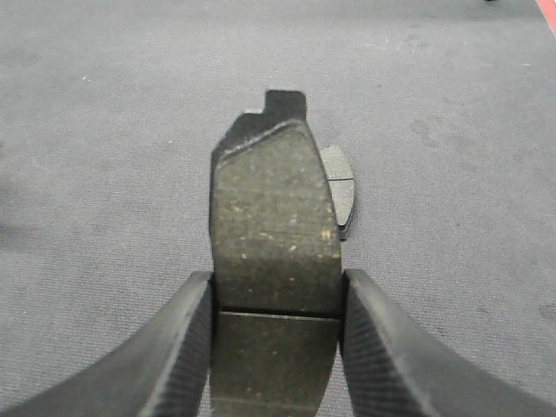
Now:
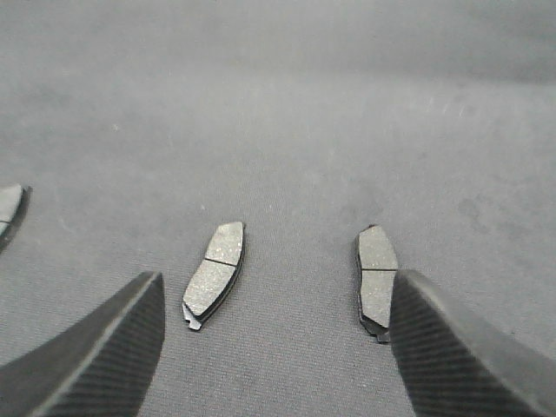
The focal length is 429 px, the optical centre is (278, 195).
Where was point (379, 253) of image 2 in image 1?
[335, 166]
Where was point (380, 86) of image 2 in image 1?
[338, 30]
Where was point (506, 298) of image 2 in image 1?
[453, 197]
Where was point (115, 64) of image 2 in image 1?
[81, 24]
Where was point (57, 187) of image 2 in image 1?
[29, 132]
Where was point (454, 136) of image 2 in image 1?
[408, 68]
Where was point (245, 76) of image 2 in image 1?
[209, 27]
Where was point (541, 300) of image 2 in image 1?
[484, 196]
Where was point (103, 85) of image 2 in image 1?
[70, 43]
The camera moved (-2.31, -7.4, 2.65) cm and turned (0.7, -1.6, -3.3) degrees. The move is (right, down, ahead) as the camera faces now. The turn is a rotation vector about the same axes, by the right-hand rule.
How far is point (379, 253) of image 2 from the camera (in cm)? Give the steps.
In image 1: (335, 166)
Lens distortion: small
Corrected for the turn = (335, 166) rotated by (-0.7, 1.6, 3.3) degrees = (349, 175)
Disparity in y = 175 − 253 = -78 px
Pixels from centre = 175 − 195 = -20 px
Depth = (focal length × move down − pixels from centre × move ahead) ÷ disparity = (429 × (-7.4) − (-20) × 2.65) ÷ (-78) = (-3174.6 − (-53)) ÷ (-78) = -3121.6 ÷ (-78) = 40.0 cm
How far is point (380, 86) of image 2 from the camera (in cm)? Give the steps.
In image 1: (338, 30)
Lens distortion: small
Corrected for the turn = (338, 30) rotated by (-0.7, 1.6, 3.3) degrees = (359, 39)
Disparity in y = 39 − 86 = -47 px
Pixels from centre = 39 − 195 = -156 px
Depth = (focal length × move down − pixels from centre × move ahead) ÷ disparity = (429 × (-7.4) − (-156) × 2.65) ÷ (-47) = (-3174.6 − (-413.4)) ÷ (-47) = -2761.2 ÷ (-47) = 58.7 cm
